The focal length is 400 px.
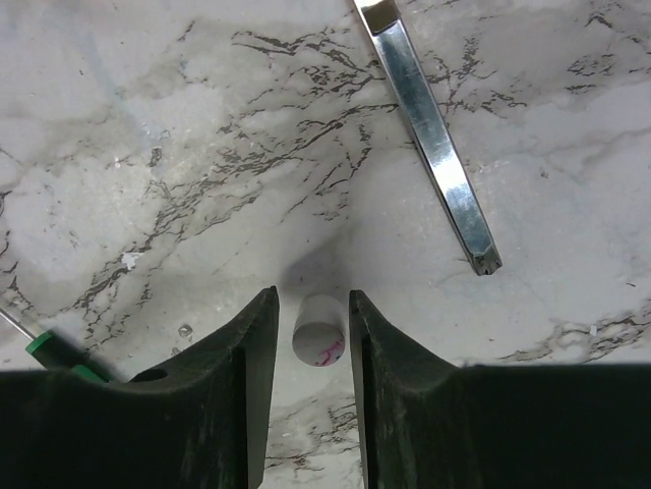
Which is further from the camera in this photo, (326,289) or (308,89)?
(326,289)

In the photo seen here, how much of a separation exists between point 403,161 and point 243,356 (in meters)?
0.088

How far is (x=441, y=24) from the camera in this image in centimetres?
12.6

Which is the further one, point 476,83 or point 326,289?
point 326,289

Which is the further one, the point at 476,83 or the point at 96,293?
the point at 96,293

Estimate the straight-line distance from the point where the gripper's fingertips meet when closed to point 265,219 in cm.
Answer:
3.5

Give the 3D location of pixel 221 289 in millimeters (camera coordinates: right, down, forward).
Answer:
(-44, 17, 162)

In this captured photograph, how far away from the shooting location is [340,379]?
0.576 ft

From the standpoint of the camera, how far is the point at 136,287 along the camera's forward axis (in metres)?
0.164

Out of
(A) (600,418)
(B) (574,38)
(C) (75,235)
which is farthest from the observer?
(C) (75,235)

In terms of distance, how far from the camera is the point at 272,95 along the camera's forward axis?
0.136 metres

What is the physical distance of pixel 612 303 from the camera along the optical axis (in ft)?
0.518

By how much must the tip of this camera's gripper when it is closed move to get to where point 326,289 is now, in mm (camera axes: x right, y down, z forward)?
(5, -2, 11)

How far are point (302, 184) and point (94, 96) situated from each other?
0.079m

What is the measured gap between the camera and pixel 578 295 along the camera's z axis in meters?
0.157

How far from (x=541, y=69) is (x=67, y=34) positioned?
0.518ft

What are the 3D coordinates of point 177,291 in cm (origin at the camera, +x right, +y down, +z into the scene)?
(-6.2, 1.8, 16.3)

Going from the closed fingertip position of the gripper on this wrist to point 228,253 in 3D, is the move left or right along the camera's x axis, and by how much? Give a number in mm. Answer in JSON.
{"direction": "left", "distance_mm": 33}

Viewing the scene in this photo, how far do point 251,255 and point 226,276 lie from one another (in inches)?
0.57

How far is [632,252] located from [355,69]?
124 millimetres

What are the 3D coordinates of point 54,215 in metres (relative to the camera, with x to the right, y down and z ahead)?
(-0.107, -0.012, 0.154)

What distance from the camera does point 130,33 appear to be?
131 mm

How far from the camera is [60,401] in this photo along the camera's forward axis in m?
0.036

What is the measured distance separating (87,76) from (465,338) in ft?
0.567

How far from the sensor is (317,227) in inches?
5.97

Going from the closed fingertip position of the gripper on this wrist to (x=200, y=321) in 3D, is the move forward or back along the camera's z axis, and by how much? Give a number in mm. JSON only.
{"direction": "forward", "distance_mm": 19}

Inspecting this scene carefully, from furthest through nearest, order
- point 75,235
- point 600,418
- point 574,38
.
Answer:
point 75,235
point 574,38
point 600,418
